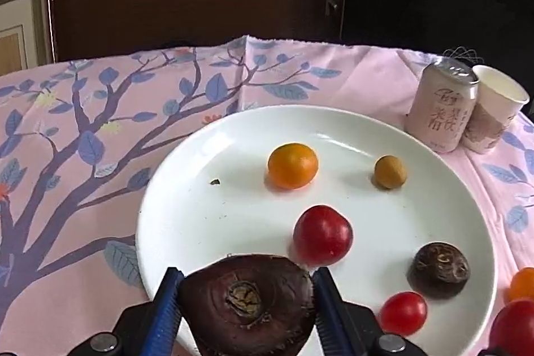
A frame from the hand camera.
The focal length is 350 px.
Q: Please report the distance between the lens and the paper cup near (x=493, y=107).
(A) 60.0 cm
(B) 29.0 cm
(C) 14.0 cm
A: (B)
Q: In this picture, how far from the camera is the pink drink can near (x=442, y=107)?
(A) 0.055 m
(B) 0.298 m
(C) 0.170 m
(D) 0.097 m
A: (B)
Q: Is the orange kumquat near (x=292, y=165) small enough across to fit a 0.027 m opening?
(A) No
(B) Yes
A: (A)
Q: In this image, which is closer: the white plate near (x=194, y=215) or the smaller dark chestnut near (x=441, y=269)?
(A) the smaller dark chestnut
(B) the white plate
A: (A)
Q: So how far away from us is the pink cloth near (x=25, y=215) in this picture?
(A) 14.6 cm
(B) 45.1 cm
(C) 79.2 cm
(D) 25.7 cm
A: (D)
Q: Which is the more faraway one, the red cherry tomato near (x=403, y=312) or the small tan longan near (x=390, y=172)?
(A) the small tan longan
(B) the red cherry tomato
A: (A)
